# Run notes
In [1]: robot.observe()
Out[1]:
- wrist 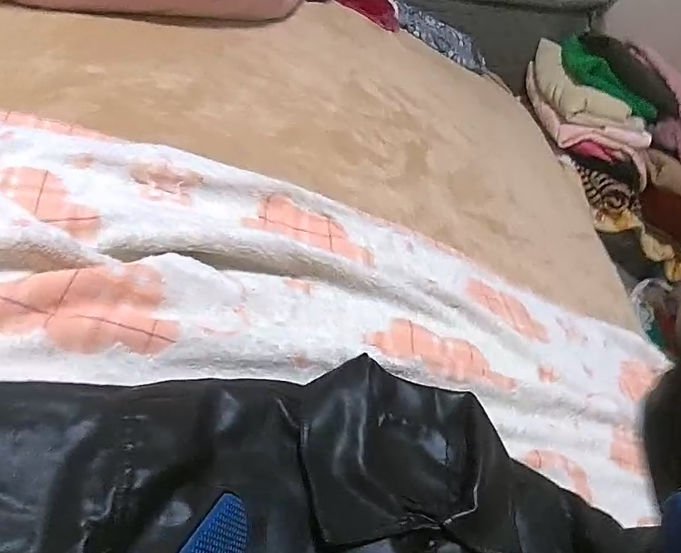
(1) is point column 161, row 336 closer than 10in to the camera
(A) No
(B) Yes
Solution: A
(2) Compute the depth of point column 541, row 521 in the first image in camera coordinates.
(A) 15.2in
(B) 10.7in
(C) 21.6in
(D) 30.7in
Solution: A
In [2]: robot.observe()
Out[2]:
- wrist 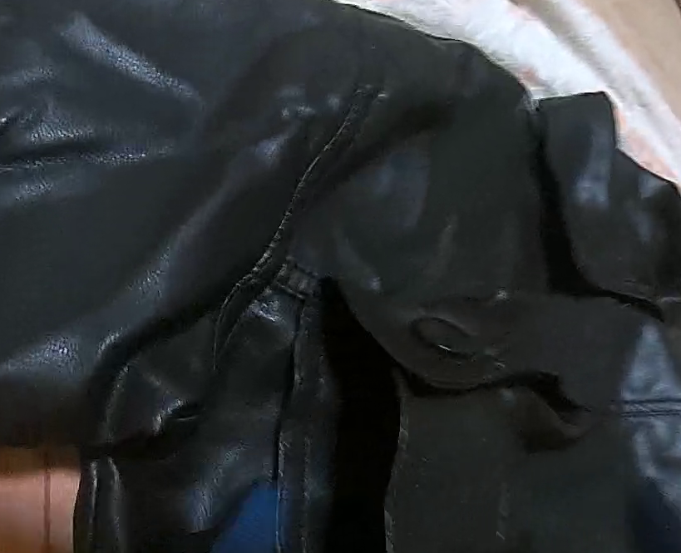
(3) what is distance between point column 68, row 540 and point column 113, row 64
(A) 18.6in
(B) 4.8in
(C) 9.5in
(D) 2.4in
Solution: B
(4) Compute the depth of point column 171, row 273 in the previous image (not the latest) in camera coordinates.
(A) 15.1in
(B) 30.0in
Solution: A
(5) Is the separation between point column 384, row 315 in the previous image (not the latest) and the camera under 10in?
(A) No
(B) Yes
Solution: A
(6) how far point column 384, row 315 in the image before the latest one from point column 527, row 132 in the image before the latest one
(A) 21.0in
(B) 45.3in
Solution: B
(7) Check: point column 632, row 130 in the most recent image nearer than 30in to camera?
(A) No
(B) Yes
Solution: B
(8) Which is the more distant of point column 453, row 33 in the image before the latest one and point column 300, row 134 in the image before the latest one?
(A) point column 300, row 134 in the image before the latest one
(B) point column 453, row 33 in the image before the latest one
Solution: B
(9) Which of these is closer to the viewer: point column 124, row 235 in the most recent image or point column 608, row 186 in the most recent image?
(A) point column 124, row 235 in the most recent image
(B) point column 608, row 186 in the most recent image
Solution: A
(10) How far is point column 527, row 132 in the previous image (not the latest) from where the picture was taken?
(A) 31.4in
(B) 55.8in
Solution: B
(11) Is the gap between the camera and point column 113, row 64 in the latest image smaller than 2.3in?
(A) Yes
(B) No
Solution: B
